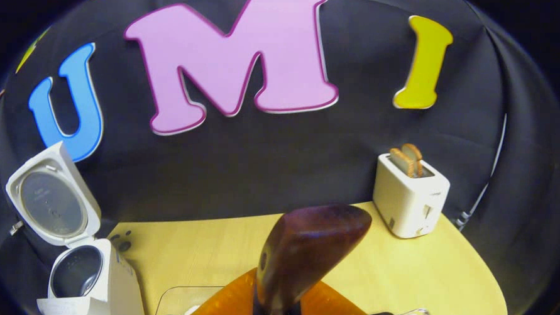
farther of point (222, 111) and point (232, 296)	point (222, 111)
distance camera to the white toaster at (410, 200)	14.0 inches
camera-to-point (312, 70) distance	13.0 inches
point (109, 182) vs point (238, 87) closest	point (238, 87)
